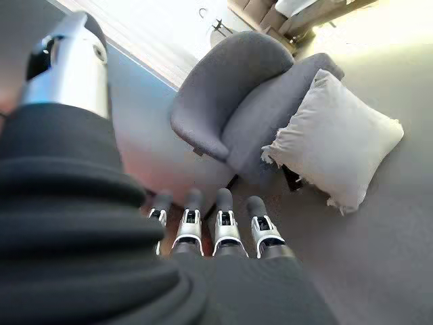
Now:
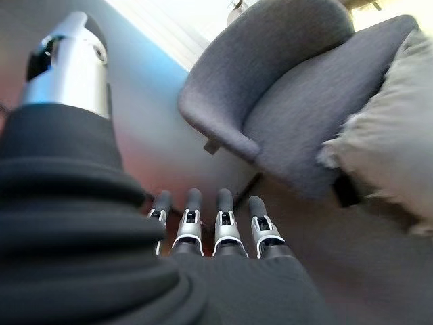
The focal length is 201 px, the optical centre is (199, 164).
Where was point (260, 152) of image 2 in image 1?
[228, 154]
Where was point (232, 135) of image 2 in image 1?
[209, 142]
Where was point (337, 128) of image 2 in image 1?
[272, 137]
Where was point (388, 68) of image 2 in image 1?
[304, 96]
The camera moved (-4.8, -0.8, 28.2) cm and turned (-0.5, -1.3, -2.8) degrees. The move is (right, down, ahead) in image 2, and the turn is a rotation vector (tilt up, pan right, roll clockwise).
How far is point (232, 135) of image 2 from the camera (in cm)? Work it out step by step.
Match in image 1: (209, 142)
Lens distortion: small
Without the rotation = (209, 142) rotated by (0.5, 1.3, 2.8) degrees = (215, 141)
Shift in x = 215 − 232 = -17 px
Pixels from centre = 215 − 199 = 16 px
Depth = (focal length × move right − pixels from centre × move ahead) / shift = (201 × (-4.8) − 16 × 28.2) / (-17) = (-964.8 − 451.2) / (-17) = -1416 / (-17) = 83.3 cm
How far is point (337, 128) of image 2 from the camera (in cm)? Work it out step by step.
Match in image 1: (272, 137)
Lens distortion: small
Without the rotation = (272, 137) rotated by (0.5, 1.3, 2.8) degrees = (279, 139)
Shift in x = 279 − 337 = -58 px
Pixels from centre = 279 − 199 = 80 px
Depth = (focal length × move right − pixels from centre × move ahead) / shift = (201 × (-4.8) − 80 × 28.2) / (-58) = (-964.8 − 2256) / (-58) = -3220.8 / (-58) = 55.5 cm
